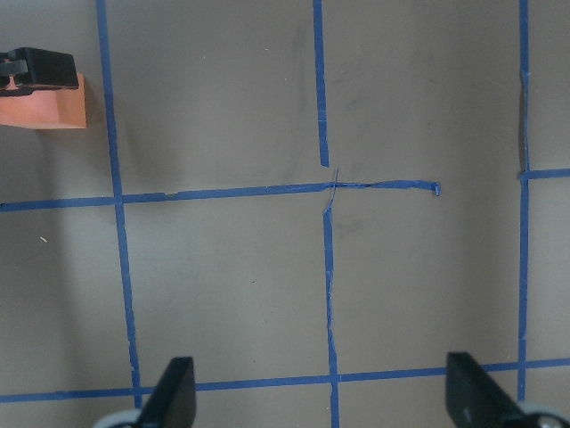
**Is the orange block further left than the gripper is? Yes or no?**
Yes.

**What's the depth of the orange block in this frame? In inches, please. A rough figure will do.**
About 16in.

